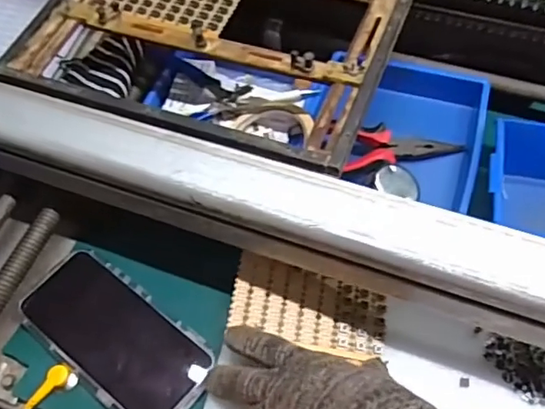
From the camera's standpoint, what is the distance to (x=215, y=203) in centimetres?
37.4

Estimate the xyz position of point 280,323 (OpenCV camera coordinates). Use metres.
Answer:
(0.006, 0.091, 0.421)

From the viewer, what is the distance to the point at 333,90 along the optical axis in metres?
0.443

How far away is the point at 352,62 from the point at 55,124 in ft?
0.762

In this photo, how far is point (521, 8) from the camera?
495mm

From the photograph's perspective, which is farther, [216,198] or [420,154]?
[420,154]

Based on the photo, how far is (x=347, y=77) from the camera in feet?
1.444

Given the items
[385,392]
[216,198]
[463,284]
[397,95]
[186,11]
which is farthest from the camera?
[397,95]

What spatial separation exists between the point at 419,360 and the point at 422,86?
10.71 inches

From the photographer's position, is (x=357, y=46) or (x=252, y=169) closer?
(x=252, y=169)

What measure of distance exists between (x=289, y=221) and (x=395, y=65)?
268 millimetres

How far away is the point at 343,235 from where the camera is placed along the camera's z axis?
359 mm

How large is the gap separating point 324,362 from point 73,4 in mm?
386

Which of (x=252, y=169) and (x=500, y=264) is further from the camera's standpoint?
(x=252, y=169)

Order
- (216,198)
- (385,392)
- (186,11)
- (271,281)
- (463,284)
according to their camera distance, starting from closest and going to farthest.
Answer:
(385,392), (463,284), (216,198), (271,281), (186,11)

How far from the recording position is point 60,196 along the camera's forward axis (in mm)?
480

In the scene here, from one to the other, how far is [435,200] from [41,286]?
349mm

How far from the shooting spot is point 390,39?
0.460m

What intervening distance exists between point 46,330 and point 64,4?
0.936 feet

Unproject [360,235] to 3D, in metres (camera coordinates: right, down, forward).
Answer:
(0.056, 0.020, 0.358)

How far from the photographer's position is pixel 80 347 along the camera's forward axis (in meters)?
0.433

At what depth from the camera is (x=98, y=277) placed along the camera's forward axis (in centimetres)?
46.0

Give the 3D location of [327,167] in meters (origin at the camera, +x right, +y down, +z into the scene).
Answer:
(0.038, -0.025, 0.390)
